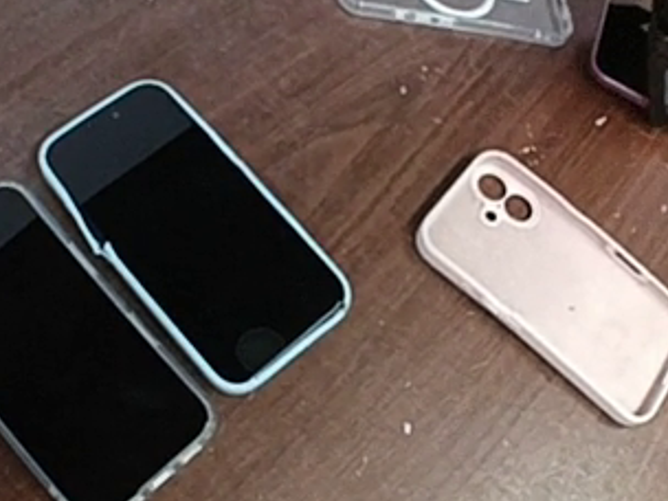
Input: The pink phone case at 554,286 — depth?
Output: About 36.2 centimetres
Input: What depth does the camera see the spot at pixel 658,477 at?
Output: About 33.5 centimetres
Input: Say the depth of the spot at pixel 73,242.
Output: About 31.6 centimetres
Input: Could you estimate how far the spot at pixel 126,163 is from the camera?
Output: About 33.2 centimetres
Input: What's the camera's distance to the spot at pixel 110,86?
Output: About 35.9 centimetres
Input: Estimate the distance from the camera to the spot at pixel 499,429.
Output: About 33.0 centimetres
